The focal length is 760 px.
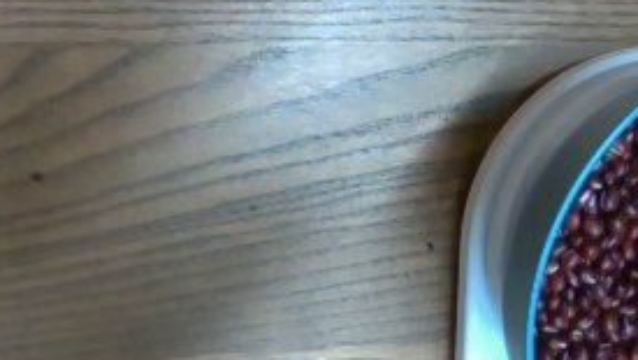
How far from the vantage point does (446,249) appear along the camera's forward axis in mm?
306

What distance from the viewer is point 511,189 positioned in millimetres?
262

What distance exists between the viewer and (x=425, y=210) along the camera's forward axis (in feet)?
0.993

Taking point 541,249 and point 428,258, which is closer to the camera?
point 541,249

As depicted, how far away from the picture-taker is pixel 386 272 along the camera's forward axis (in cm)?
30.3

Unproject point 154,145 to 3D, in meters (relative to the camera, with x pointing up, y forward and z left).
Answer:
(0.013, 0.286, 0.061)

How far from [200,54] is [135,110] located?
0.032m

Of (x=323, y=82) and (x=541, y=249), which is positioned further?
(x=323, y=82)

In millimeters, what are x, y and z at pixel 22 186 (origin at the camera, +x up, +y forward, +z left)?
(-3, 280, 109)

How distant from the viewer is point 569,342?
0.841ft

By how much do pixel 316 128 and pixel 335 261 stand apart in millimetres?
53

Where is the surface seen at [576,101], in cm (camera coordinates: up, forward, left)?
(2.7, 25.8, -8.8)

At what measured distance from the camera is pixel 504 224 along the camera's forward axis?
0.258 metres

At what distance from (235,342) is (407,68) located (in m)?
0.127

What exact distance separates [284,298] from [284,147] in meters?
0.060

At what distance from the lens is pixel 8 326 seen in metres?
0.284

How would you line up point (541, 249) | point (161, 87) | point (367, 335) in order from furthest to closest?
1. point (367, 335)
2. point (161, 87)
3. point (541, 249)

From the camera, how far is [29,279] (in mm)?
284

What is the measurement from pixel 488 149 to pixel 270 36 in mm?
94

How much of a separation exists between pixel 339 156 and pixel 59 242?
4.37 inches

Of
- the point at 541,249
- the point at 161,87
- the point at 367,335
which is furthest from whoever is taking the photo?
the point at 367,335

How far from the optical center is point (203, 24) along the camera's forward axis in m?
0.284
